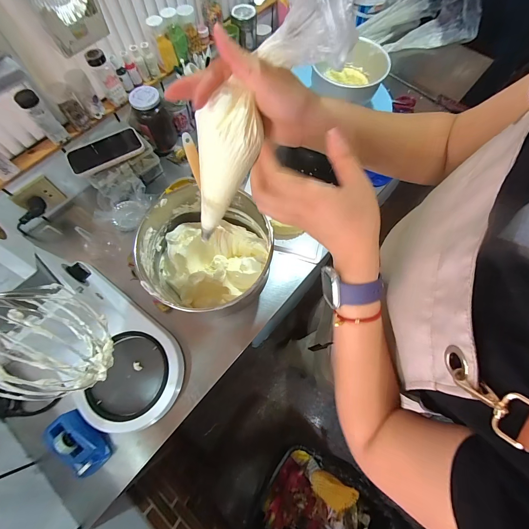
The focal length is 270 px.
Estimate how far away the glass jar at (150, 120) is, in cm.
72.9
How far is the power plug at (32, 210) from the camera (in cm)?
65.4
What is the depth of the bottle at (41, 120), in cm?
58.0
